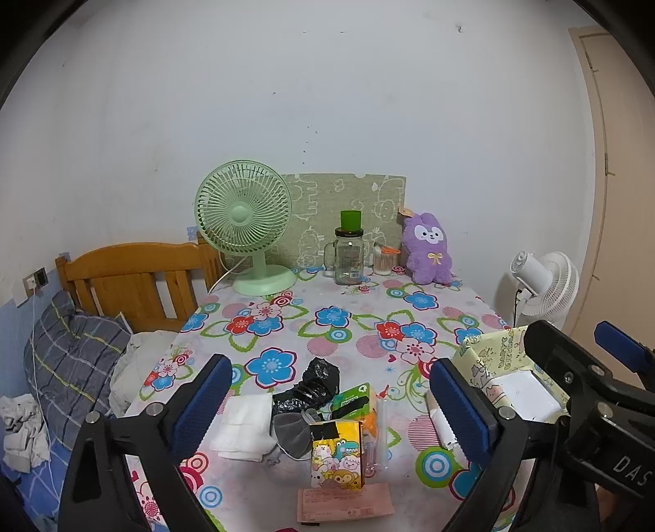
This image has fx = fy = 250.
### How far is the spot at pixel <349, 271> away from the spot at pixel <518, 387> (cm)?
Approximately 46.9 centimeters.

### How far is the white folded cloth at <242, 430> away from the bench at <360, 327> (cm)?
Approximately 29.6 centimeters.

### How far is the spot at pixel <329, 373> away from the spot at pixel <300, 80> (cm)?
Approximately 74.5 centimeters.

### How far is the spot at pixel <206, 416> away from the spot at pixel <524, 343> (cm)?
Approximately 14.7 centimeters.

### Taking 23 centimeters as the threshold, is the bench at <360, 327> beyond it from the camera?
Yes.

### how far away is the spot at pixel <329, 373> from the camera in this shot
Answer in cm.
Approximately 31.6 centimeters.

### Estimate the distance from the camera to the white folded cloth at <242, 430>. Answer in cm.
Approximately 24.2 centimeters.

